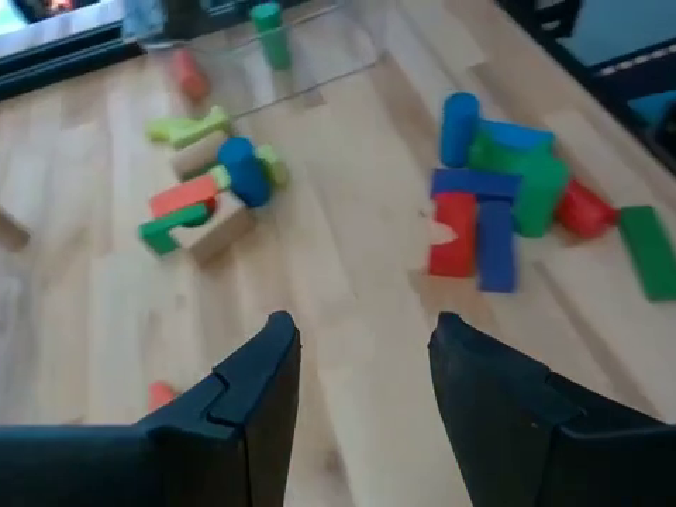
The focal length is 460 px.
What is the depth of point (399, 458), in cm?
28.6
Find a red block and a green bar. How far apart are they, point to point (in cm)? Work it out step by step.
Red block: pixel (452, 262), depth ≈ 33.2 cm
Green bar: pixel (656, 262), depth ≈ 31.3 cm
Difference in the image plane ≈ 13.7 cm
Depth difference = 33.2 - 31.3 = 1.9 cm
Straight-line distance = √(difference in the image plane² + depth difference²) = √(13.7² + 1.9²) = 13.8 cm
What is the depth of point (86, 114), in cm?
55.1
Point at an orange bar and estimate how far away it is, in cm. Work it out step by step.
Location: (193, 192)
Opposite edges: (151, 210), (216, 183)
Span in the image = √((216 - 151)² + (210 - 183)²) = 70 px
Real span ≈ 6.2 cm
Distance from the camera = focal length × real span / span in the image = 460 × 6.2 / 70 = 40.7 cm
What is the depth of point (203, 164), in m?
0.44
